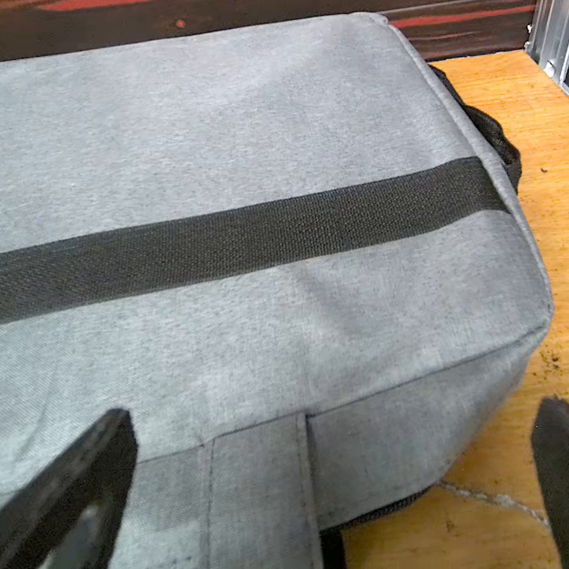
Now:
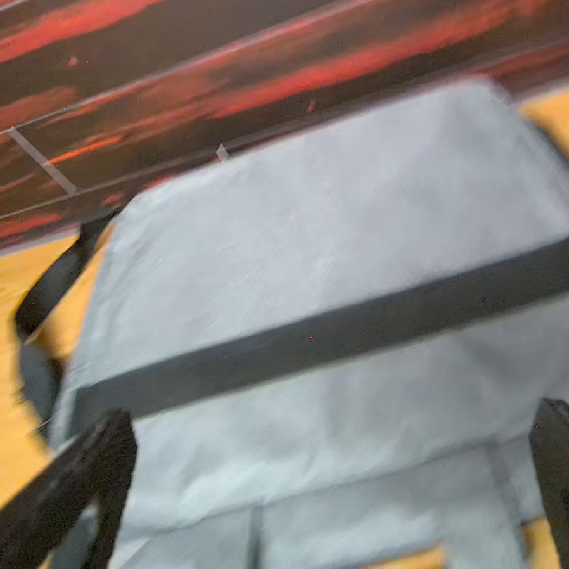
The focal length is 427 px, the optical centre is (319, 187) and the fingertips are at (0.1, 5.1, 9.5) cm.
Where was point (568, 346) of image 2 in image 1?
[432, 286]
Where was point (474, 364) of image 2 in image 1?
[308, 304]
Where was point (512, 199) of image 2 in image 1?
[391, 121]
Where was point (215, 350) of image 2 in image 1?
out of view
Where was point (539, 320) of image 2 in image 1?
[399, 255]
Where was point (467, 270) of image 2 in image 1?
[321, 191]
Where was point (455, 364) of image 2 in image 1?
[283, 302]
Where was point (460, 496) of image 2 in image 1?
[250, 489]
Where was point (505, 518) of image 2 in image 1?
[310, 520]
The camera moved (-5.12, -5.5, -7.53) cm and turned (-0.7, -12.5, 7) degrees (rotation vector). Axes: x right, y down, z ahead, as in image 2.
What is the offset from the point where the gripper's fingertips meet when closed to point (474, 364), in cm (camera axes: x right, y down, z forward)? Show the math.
Match in image 1: (308, 304)
Lens distortion: small, but non-square pixels can throw off triangulation
Depth by eye ≈ 24.7 cm
Right of the camera ≈ 9.0 cm
Down from the camera ≈ 9.6 cm
From the fingertips = (right, down, depth) - fingertips = (9.0, 9.6, 24.7) - (0.1, 5.1, 9.5) = (8.9, 4.5, 15.2) cm
Between the fingers? no
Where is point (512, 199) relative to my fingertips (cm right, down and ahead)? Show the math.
Match in image 1: (391, 121)
Lens distortion: small
Without the rotation = (391, 121) rotated by (0.7, 12.5, -7) degrees = (482, 97)
Parallax in y = 97 - 199 = -102 px
Pixels from centre = 97 - 187 = -90 px
Depth = (focal length * move down - pixels from centre * move ahead) / parallax = (427 * (-5.5) - (-90) * (-7.53)) / (-102) = (-2348.5 - 677.7) / (-102) = -3026.2 / (-102) = 29.7 cm
Right of the camera = (x - centre x) * depth / focal length = (512 - 319) * 29.7 / 427 = 13.4 cm
Down from the camera = (y - centre y) * depth / focal length = (199 - 187) * 29.7 / 427 = 0.8 cm
From the fingertips = (right, down, depth) - fingertips = (13.4, 0.8, 29.7) - (0.1, 5.1, 9.5) = (13.3, -4.3, 20.2) cm
Between the fingers? no
